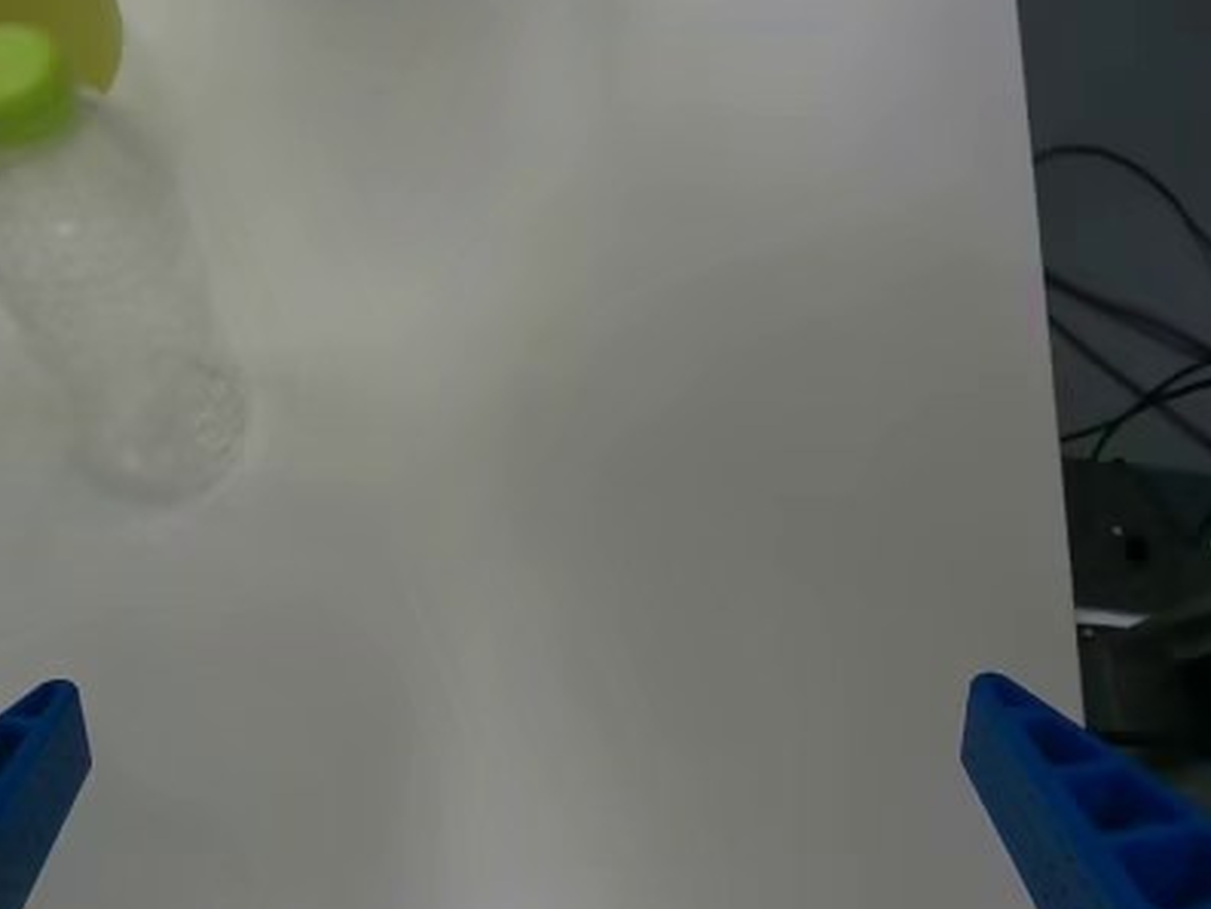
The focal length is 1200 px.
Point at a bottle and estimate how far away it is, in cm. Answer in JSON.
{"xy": [87, 237], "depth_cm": 33.0}
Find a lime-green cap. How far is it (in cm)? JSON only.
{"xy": [1, 81], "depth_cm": 29.9}
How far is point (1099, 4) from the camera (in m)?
1.67
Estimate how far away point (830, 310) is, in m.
0.52
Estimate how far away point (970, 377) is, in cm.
50.3
